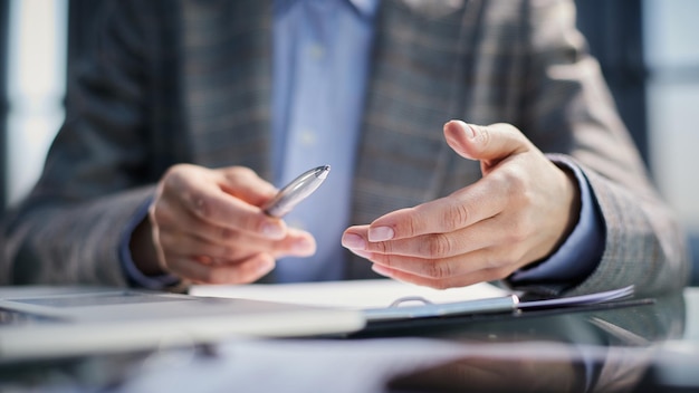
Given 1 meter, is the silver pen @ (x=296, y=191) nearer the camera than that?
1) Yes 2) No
1)
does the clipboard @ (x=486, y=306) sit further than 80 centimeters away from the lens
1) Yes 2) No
2)
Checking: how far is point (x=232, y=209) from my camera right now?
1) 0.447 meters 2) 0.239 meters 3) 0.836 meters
3)
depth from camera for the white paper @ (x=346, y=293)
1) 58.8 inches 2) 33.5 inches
2)
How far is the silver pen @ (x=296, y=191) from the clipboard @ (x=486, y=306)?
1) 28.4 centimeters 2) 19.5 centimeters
2)
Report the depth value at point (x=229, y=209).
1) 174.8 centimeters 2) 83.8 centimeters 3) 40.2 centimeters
2)
